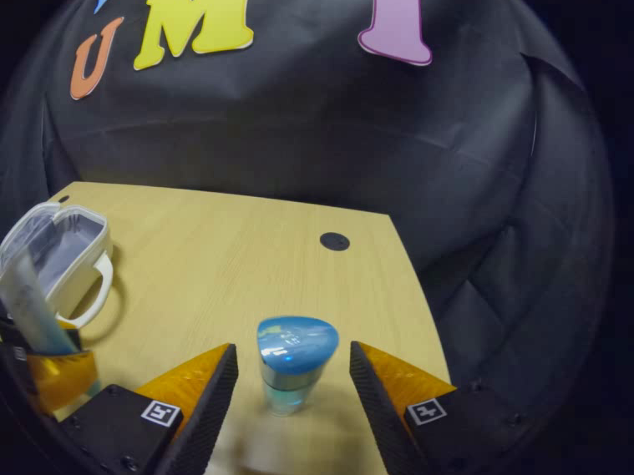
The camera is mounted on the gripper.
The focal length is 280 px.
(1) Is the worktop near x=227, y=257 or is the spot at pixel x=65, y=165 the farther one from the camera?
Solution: The spot at pixel x=65, y=165.
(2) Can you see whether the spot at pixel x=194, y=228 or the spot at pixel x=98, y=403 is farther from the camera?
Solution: The spot at pixel x=194, y=228.
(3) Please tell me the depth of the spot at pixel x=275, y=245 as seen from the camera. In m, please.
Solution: 0.467 metres.
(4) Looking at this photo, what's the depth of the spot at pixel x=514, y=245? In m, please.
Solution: 0.642 metres.
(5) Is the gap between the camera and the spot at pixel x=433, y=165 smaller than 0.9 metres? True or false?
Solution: True.
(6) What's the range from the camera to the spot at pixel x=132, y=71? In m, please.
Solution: 0.445 metres.
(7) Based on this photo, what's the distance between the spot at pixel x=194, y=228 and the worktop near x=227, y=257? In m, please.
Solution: 0.124 metres.
